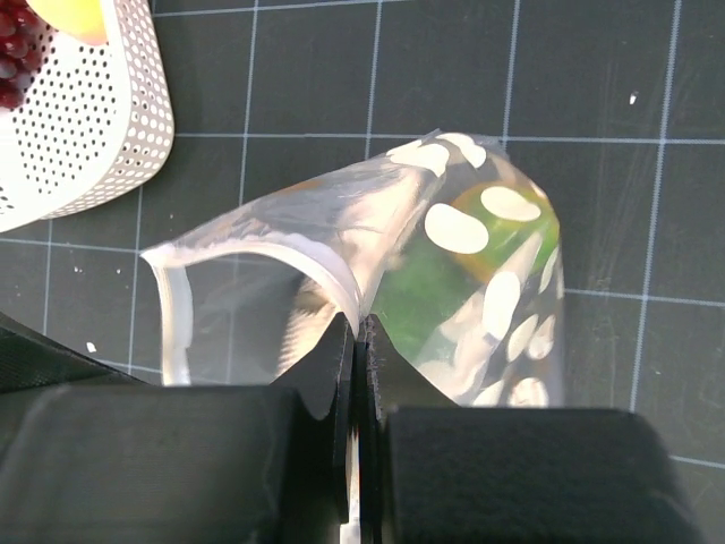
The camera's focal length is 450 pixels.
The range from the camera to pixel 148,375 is 40.8 cm.
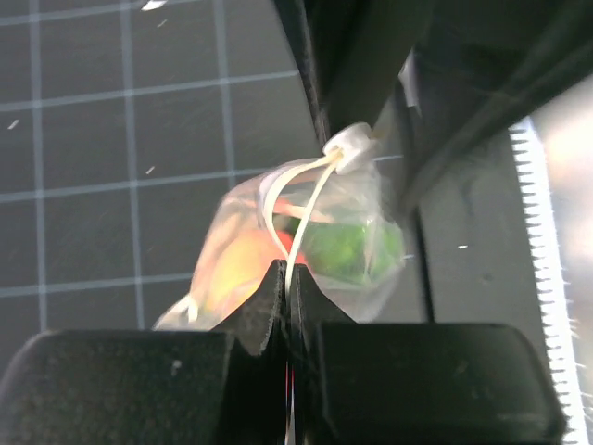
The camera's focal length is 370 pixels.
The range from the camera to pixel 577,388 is 35.0 cm.
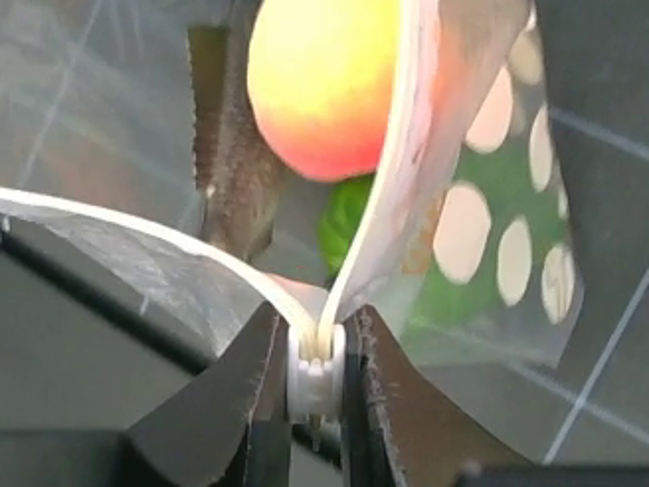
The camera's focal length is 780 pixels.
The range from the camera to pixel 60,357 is 42.7 cm.
